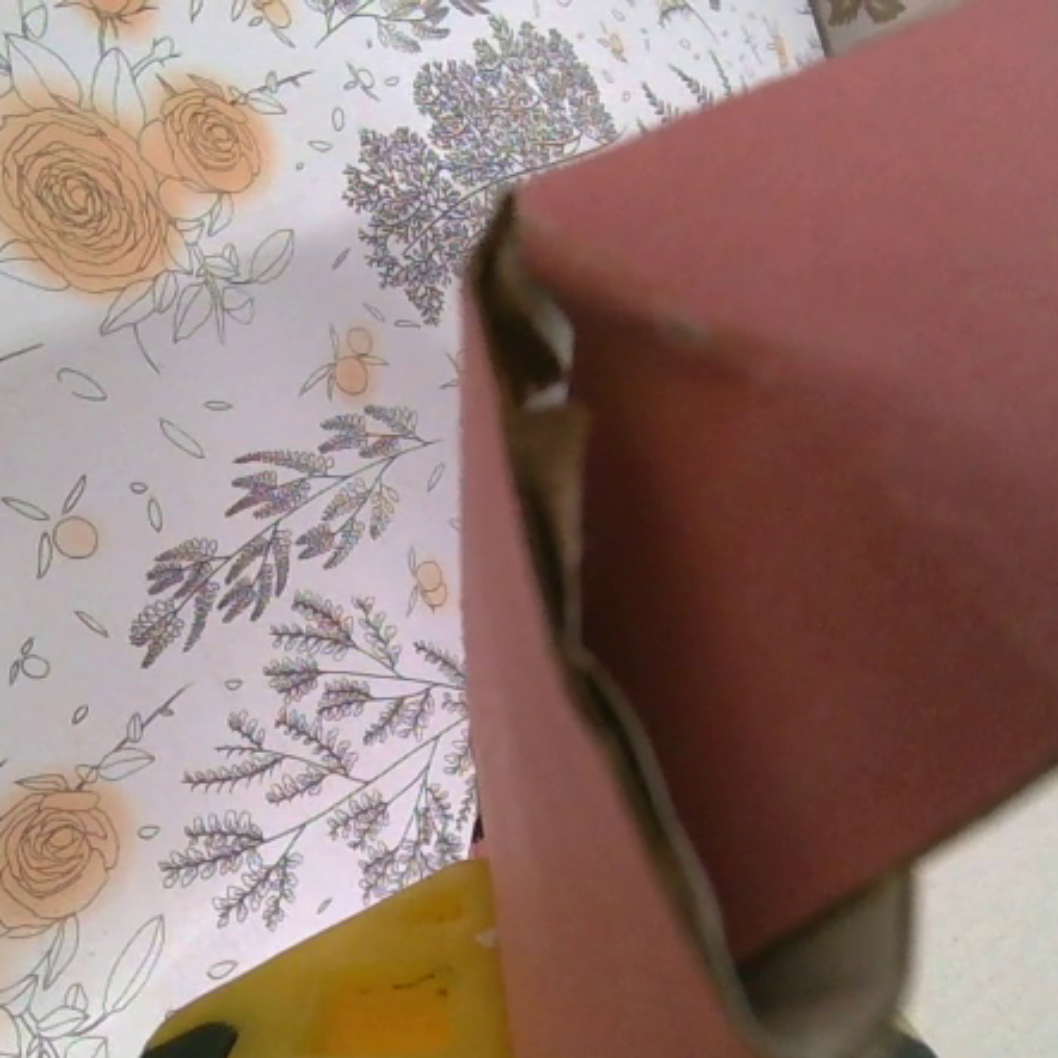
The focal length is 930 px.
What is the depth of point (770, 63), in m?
0.479
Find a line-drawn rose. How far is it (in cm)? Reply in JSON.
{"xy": [70, 180], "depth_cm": 20.6}
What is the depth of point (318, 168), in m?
0.258
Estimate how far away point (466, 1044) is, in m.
0.062
